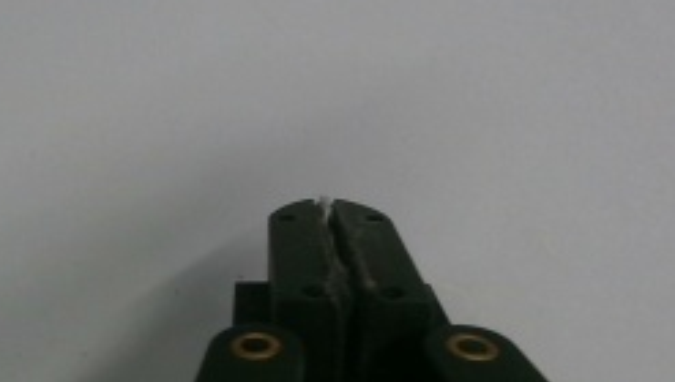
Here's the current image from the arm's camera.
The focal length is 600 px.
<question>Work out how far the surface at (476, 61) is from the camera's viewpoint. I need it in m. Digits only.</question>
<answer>0.170</answer>
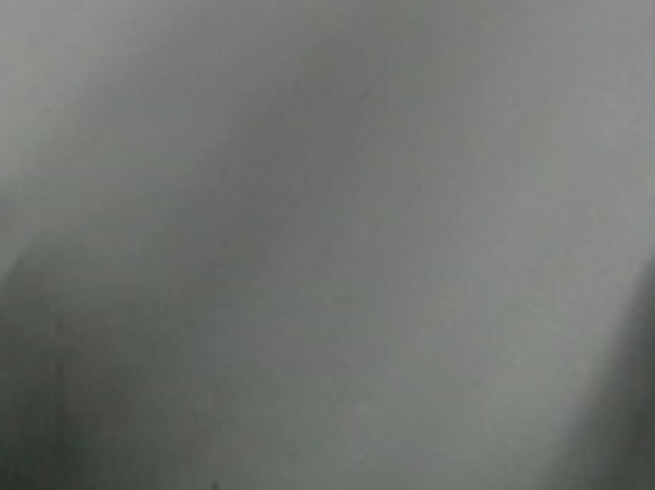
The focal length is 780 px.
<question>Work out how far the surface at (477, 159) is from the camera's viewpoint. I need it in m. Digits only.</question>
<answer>0.105</answer>
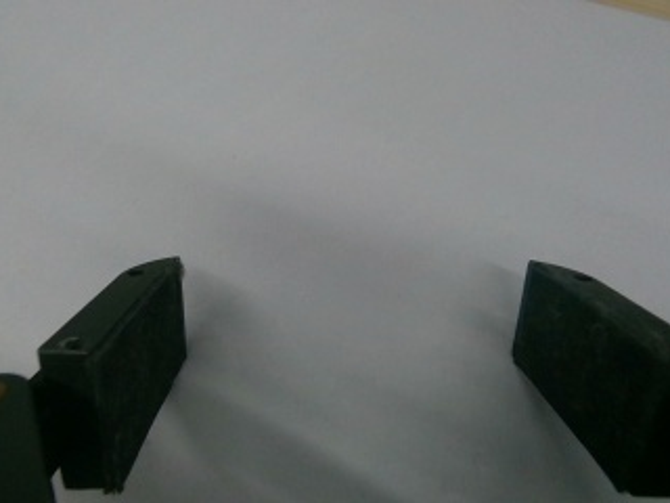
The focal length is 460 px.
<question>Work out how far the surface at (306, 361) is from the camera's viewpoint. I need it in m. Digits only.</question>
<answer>0.101</answer>
